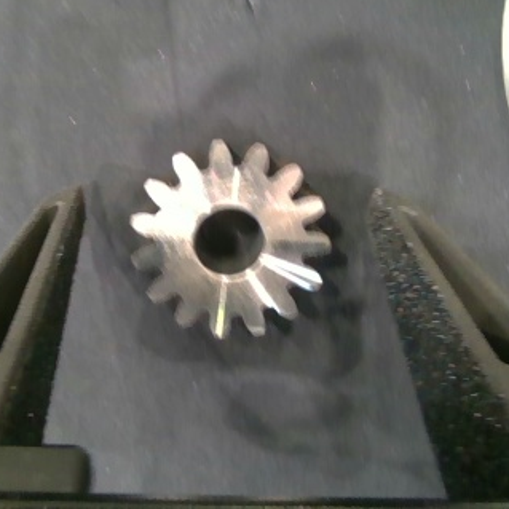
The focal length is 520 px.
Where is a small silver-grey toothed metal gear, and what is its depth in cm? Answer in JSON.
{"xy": [205, 262], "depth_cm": 11.8}
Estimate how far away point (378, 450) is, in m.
0.142
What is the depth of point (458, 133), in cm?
12.6
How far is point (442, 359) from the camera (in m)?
0.086
